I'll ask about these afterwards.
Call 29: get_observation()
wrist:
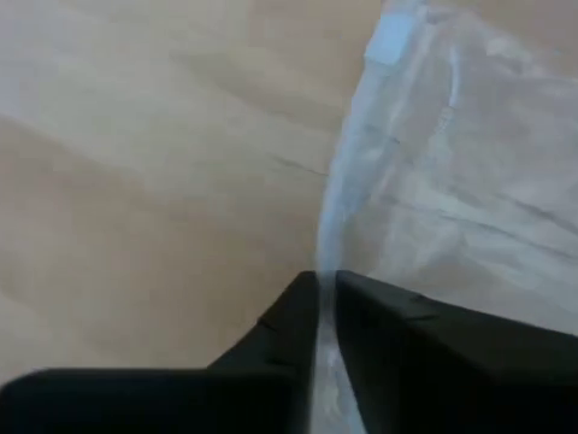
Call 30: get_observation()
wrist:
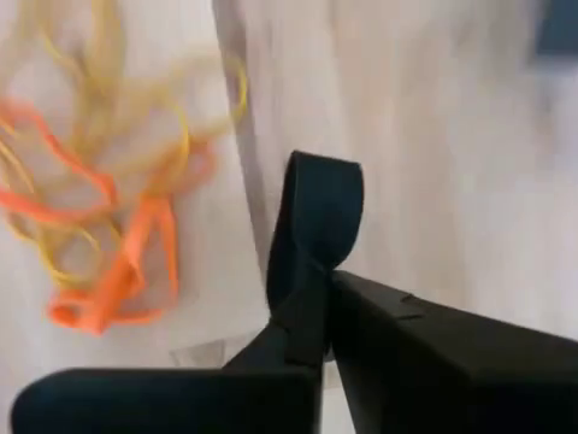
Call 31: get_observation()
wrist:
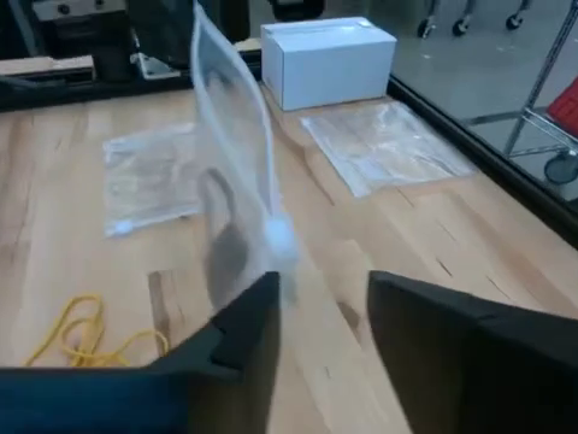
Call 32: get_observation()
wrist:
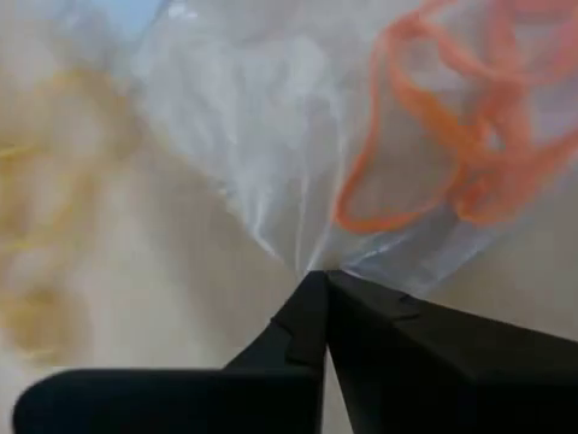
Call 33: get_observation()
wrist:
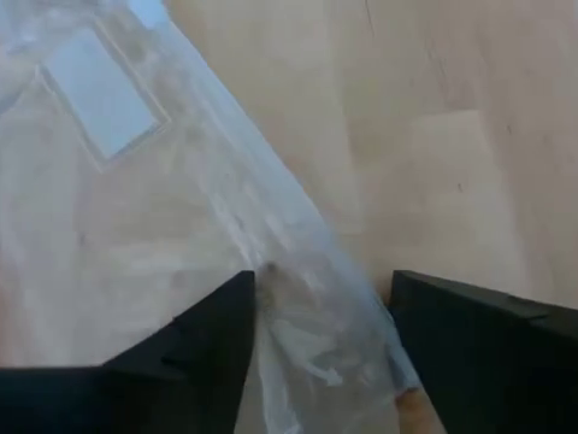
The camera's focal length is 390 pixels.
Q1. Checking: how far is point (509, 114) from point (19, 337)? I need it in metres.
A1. 0.160 m

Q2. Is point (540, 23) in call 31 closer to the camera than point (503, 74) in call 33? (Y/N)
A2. N

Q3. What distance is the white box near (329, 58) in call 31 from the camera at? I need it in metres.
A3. 0.489 m

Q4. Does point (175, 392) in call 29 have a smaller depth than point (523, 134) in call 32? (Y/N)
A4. Y

